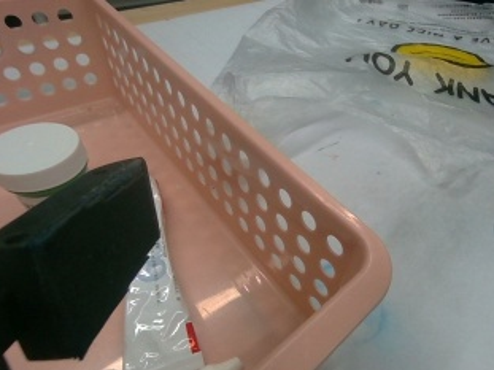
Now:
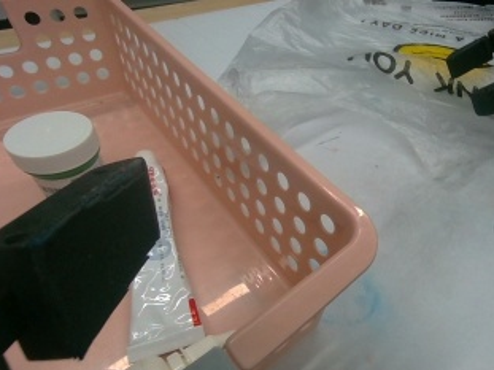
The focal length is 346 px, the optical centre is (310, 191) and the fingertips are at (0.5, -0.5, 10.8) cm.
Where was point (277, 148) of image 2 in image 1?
[278, 162]
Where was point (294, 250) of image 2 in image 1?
[298, 269]
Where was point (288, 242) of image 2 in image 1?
[291, 260]
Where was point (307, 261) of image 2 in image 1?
[312, 281]
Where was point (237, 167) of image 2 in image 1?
[235, 181]
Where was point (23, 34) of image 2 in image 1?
[3, 38]
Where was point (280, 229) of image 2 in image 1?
[282, 247]
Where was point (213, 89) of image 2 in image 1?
[207, 98]
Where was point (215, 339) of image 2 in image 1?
out of view
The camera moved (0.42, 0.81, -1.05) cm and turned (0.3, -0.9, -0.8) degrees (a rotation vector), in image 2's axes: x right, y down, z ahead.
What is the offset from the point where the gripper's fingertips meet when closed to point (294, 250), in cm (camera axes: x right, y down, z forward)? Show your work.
Same point in image 1: (298, 269)
Lens distortion: small
Corrected for the turn = (298, 269) rotated by (-0.3, 0.9, 0.8) degrees = (302, 271)
Shift in y = 271 − 250 = 21 px
Pixels from centre = 271 − 191 = 80 px
Depth = (focal length × move down − pixels from centre × move ahead) / shift = (346 × 0.81 − 80 × (-1.05)) / 21 = (280.26 − (-84)) / 21 = 364.26 / 21 = 17.3 cm
Right of the camera = (x − centre x) × depth / focal length = (294 − 310) × 17.3 / 346 = -0.8 cm
Down from the camera = (y − centre y) × depth / focal length = (250 − 191) × 17.3 / 346 = 3.0 cm
From the fingertips = (right, down, depth) − fingertips = (-0.8, 3.0, 17.3) − (0.5, -0.5, 10.8) = (-1.3, 3.5, 6.5) cm
If I closed now, would that point be between the fingertips? no
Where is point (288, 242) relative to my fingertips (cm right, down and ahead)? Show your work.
Same point in image 1: (291, 260)
Lens distortion: small
Corrected for the turn = (291, 260) rotated by (-0.3, 0.9, 0.8) degrees = (295, 262)
Shift in y = 262 − 242 = 20 px
Pixels from centre = 262 − 191 = 71 px
Depth = (focal length × move down − pixels from centre × move ahead) / shift = (346 × 0.81 − 71 × (-1.05)) / 20 = (280.26 − (-74.55)) / 20 = 354.81 / 20 = 17.7 cm
Right of the camera = (x − centre x) × depth / focal length = (288 − 310) × 17.7 / 346 = -1.1 cm
Down from the camera = (y − centre y) × depth / focal length = (242 − 191) × 17.7 / 346 = 2.6 cm
From the fingertips = (right, down, depth) − fingertips = (-1.1, 2.6, 17.7) − (0.5, -0.5, 10.8) = (-1.6, 3.1, 6.9) cm
If I closed now, would that point be between the fingertips? no
